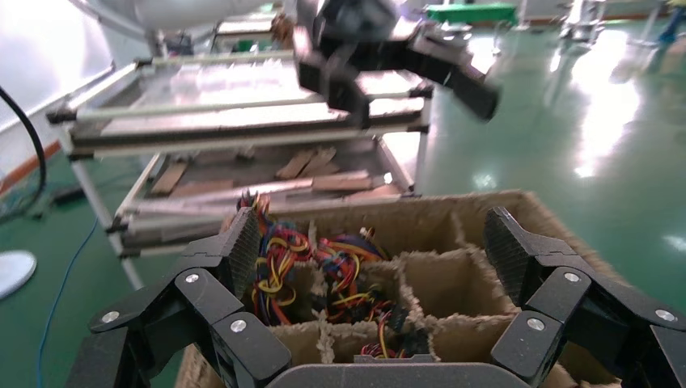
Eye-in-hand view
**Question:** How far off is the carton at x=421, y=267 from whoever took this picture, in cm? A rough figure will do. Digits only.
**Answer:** 41

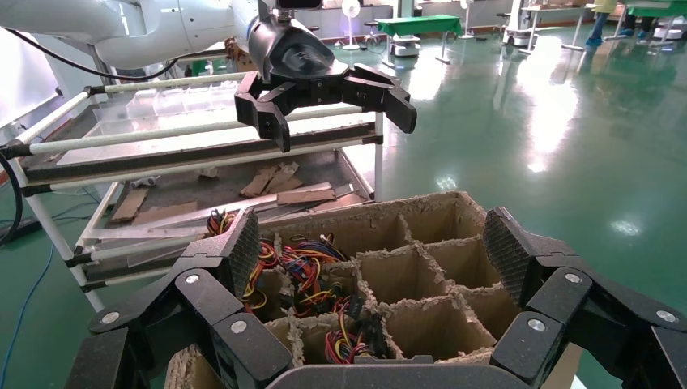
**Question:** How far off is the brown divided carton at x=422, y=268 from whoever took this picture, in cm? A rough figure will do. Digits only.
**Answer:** 47

